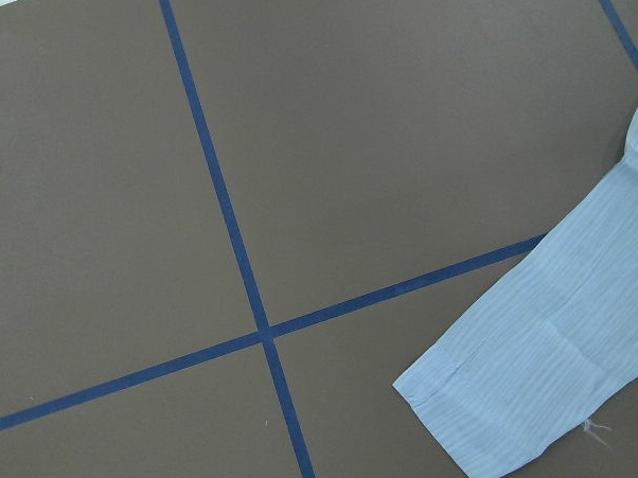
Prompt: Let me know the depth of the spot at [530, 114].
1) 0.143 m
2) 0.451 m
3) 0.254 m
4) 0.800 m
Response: 2)

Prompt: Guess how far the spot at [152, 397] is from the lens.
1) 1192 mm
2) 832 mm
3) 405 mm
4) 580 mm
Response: 3)

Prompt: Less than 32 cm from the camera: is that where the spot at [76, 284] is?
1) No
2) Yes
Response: 1)

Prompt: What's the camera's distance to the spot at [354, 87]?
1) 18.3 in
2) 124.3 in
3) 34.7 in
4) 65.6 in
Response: 1)

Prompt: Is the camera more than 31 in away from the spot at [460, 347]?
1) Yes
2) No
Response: 2)

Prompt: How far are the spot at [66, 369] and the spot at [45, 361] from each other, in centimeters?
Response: 2.0 cm

